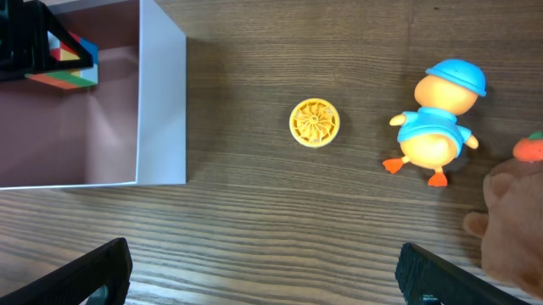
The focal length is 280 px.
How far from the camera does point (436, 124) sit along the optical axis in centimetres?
24.4

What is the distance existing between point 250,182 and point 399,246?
169 mm

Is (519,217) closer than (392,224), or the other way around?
(519,217)

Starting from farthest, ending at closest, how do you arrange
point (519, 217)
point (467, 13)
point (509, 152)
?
point (467, 13) > point (509, 152) > point (519, 217)

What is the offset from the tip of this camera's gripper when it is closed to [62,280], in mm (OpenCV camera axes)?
(-49, -4, -30)

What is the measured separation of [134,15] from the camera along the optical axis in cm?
29.6

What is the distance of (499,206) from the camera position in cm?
23.3

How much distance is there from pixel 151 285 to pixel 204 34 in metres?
0.314

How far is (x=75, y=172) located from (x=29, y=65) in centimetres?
16.2

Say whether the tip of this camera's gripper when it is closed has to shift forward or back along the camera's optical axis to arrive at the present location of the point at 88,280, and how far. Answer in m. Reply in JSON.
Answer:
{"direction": "back", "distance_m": 0.022}

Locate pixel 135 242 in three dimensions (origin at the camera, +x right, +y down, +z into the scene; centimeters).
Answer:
(-16.2, 11.1, 33.3)

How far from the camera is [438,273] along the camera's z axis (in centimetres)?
7.3

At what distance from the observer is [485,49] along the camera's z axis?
28.4 centimetres

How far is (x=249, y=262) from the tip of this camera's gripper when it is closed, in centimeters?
22.8

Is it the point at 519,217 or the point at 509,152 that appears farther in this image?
the point at 509,152

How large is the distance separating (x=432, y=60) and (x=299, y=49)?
0.475 ft

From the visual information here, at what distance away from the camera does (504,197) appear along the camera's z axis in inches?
9.01

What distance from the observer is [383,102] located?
0.297 meters

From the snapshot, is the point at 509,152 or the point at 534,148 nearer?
the point at 534,148

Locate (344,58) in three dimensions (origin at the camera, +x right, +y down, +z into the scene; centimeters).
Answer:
(8.5, -10.6, 31.1)

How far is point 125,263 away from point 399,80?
0.993ft

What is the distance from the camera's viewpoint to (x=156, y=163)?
0.269 metres

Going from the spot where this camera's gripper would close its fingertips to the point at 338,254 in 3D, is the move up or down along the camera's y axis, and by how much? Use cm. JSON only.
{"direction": "down", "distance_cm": 7.3}

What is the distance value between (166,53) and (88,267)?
27.0 centimetres

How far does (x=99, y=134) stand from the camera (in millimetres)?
358

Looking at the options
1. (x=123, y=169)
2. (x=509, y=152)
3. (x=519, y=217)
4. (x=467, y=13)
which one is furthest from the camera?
(x=123, y=169)

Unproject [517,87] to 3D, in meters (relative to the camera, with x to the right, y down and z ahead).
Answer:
(0.250, -0.064, 0.275)
